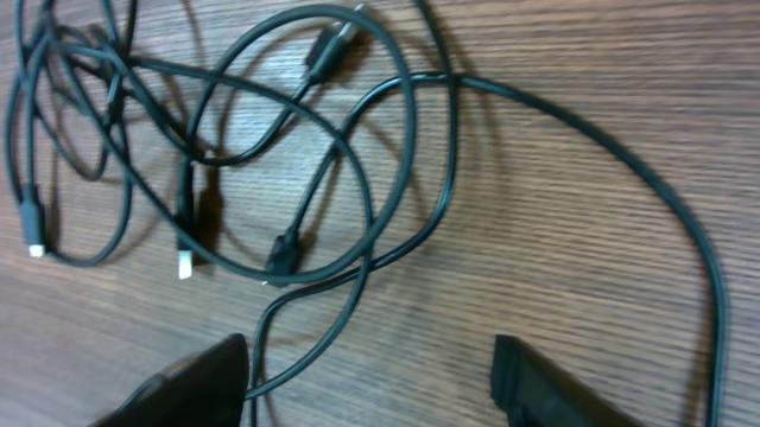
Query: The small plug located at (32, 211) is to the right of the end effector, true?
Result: nope
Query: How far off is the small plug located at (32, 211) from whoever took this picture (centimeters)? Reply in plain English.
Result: Seen from the camera, the small plug located at (32, 211) lies at a depth of 21.5 centimeters.
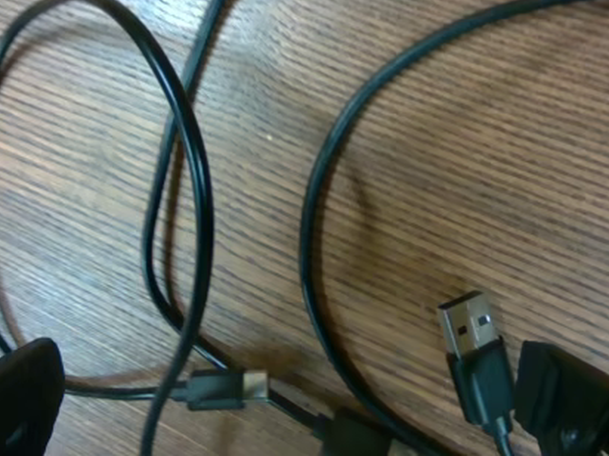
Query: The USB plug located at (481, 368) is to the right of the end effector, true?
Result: yep
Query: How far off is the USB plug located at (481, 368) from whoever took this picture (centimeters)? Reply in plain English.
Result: Seen from the camera, the USB plug located at (481, 368) lies at a depth of 11.3 centimeters.
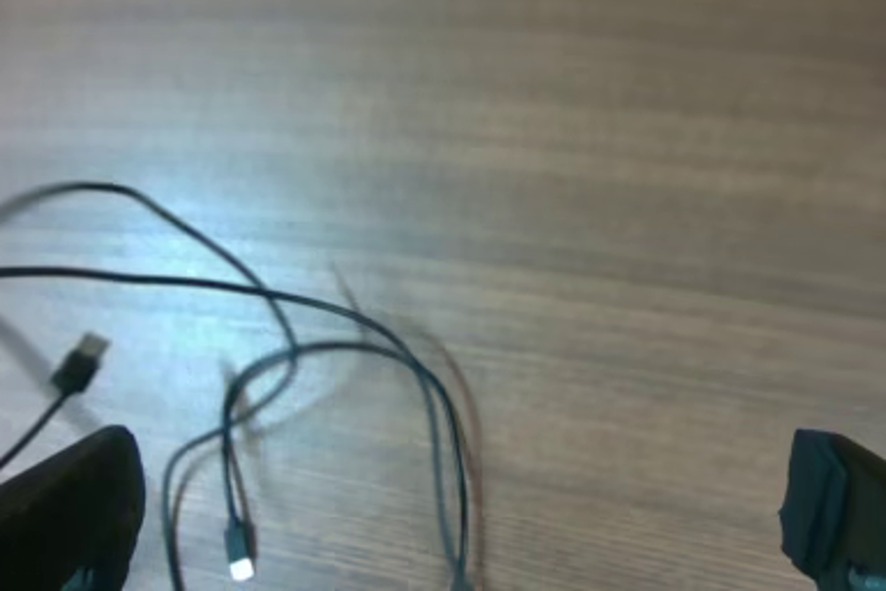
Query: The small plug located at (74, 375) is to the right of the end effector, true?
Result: nope
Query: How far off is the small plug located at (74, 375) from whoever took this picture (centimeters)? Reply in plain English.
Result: Seen from the camera, the small plug located at (74, 375) lies at a depth of 40.6 centimeters.
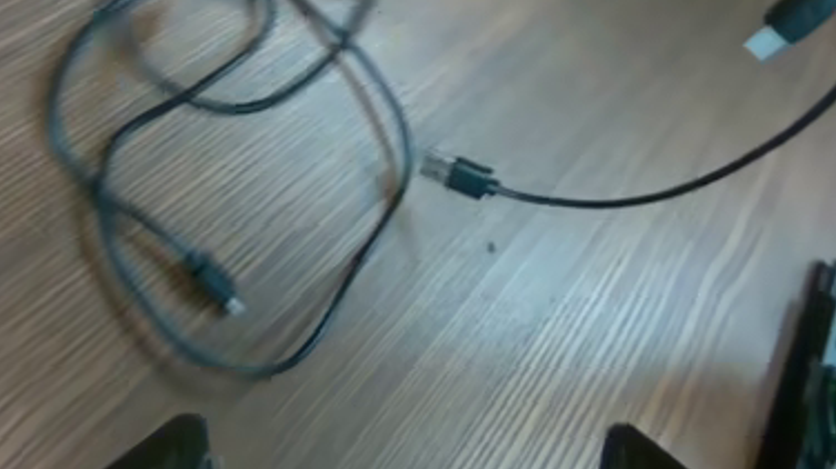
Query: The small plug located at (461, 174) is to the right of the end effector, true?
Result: yep
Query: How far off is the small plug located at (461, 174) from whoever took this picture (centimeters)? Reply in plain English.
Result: Seen from the camera, the small plug located at (461, 174) lies at a depth of 34.5 centimeters.
